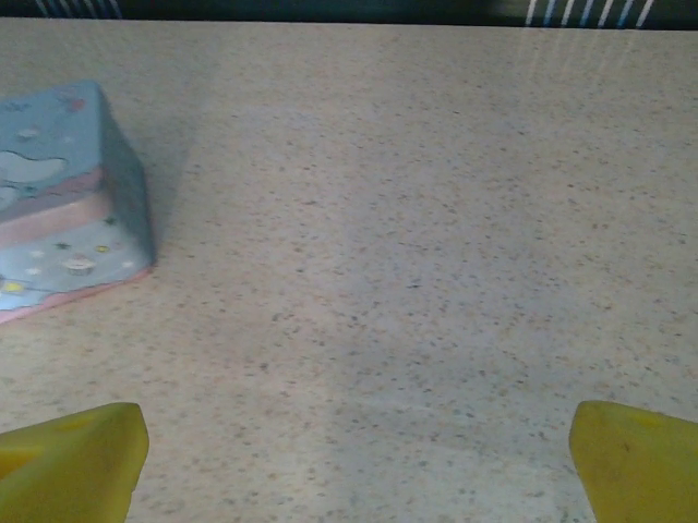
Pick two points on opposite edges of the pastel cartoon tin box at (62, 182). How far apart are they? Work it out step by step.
Actual size ~ 14.1 cm
Opposite edges: (50, 91), (78, 296)
Apparent size = sqrt((78 - 50)**2 + (296 - 91)**2) = 207 px
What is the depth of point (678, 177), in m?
0.31
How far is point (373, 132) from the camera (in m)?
0.36
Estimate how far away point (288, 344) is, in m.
0.25
